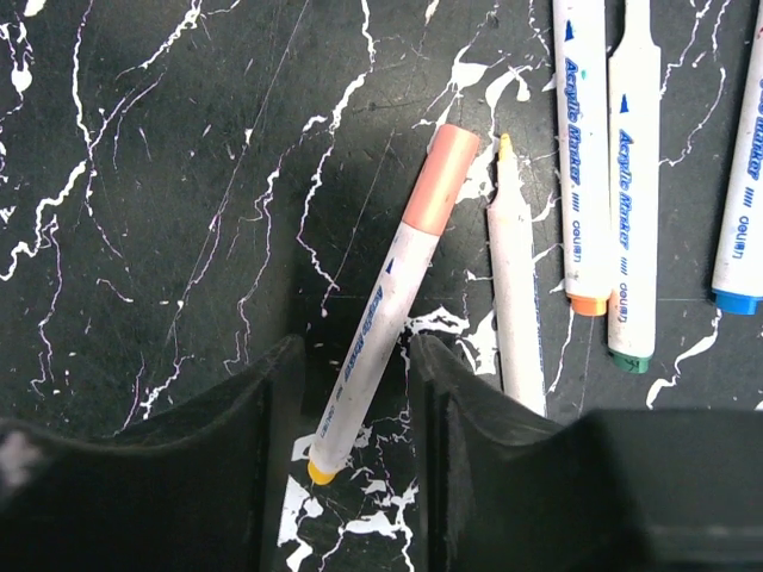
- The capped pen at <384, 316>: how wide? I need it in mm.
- ~13 millimeters
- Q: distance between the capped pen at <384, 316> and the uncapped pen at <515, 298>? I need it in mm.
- ~39 millimeters
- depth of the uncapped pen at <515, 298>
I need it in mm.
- ~139 millimeters
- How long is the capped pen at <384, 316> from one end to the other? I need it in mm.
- ~120 millimeters
